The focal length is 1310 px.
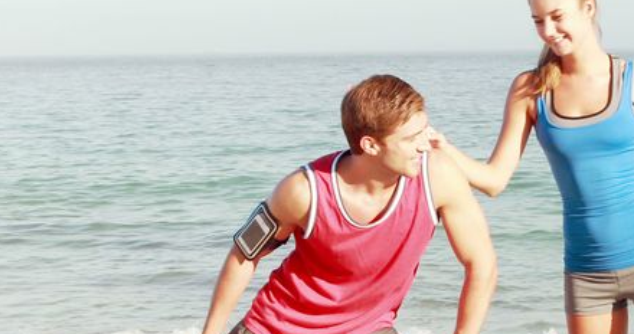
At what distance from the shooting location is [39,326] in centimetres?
1165

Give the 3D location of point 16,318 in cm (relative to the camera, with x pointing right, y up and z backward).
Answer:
(-276, -140, -1198)

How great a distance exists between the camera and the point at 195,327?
37.1ft

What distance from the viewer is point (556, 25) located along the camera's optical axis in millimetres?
3971

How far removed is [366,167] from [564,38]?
73cm

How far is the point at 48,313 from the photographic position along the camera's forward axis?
12.2 metres

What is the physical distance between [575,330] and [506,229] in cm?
1246

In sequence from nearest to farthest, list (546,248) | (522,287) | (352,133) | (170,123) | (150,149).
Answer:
(352,133) → (522,287) → (546,248) → (150,149) → (170,123)

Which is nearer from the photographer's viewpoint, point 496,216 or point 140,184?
point 496,216

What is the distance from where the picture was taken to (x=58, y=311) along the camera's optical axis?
1228 cm

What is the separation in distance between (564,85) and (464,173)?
1.37ft

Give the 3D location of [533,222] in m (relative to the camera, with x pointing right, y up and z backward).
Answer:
(2.84, -0.73, -17.06)

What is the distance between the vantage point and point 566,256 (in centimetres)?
422

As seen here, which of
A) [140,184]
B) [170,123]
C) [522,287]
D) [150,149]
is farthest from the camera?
[170,123]

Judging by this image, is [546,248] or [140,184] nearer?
[546,248]

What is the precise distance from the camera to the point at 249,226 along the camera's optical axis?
3.94 meters

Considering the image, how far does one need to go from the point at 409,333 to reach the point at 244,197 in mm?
9811

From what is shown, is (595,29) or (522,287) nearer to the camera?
(595,29)

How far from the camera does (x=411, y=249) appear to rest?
3.96m

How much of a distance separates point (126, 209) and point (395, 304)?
15.2 m

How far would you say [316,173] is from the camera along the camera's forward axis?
3893 millimetres

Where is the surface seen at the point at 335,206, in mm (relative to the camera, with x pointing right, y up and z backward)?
(54, -118, -3856)

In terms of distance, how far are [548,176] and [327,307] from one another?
17446mm
